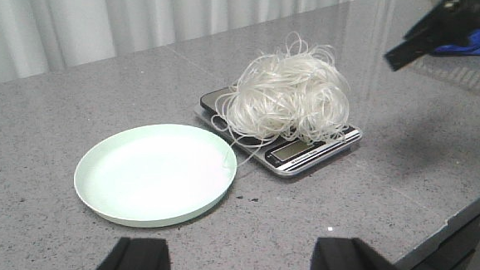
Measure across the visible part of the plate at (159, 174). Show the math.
Physical span ≈ 17.8 cm
Edge pixels: (74, 184), (236, 167)
Span in pixels = √((236 − 74)² + (184 − 167)²) = 163 px
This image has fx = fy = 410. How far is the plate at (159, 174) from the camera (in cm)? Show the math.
Depth = focal length × physical span ÷ span in pixels = 410 × 17.8 ÷ 163 = 44.8 cm
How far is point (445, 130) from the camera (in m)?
0.573
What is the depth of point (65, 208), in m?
0.441
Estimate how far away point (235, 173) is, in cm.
45.5
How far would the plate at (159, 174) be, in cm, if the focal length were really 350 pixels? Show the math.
Depth = focal length × physical span ÷ span in pixels = 350 × 17.8 ÷ 163 = 38.2 cm
